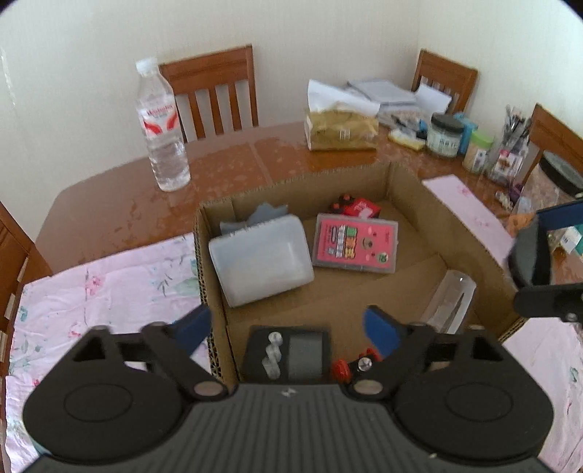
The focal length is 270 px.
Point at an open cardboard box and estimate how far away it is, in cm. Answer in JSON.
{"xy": [412, 186], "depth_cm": 29.3}
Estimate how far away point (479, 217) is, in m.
0.341
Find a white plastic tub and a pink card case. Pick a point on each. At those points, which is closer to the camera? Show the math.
White plastic tub: pixel (261, 264), depth ≈ 23.1 cm
Pink card case: pixel (355, 244), depth ≈ 27.1 cm
Depths: 23.1 < 27.1
Closer: white plastic tub
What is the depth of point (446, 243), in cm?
25.8
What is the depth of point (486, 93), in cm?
80.6
